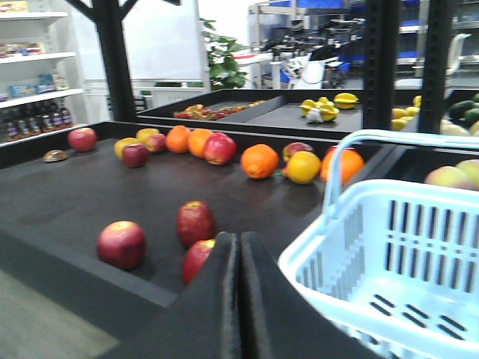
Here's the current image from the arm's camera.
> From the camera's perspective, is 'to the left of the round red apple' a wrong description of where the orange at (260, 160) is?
yes
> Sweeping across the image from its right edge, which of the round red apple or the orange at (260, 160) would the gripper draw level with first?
the orange
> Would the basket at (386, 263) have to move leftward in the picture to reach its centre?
yes
